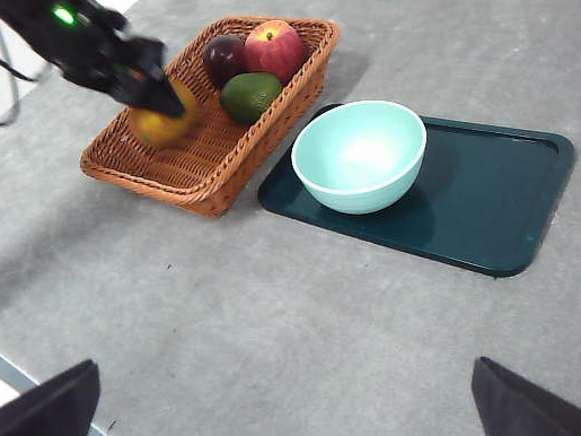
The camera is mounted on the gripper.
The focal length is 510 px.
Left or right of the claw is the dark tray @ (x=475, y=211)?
Right
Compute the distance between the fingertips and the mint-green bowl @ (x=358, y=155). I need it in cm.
40.8 centimeters
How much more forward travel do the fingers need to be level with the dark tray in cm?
32.0 centimeters
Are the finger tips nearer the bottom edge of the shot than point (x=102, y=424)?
No
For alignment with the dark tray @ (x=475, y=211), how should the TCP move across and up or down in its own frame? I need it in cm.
Right: 16.4 centimeters and down: 5.5 centimeters
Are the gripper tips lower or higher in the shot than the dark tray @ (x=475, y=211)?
Lower
